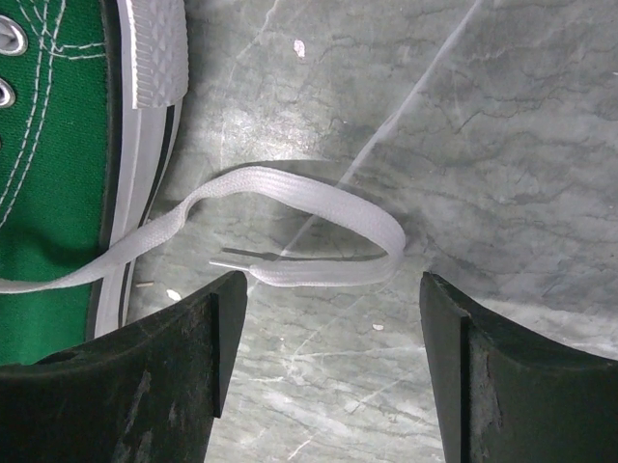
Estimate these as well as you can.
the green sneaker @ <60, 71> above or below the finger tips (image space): above
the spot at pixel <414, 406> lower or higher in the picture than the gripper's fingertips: lower
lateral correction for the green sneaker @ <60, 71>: left
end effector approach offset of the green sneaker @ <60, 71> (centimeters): 1.8
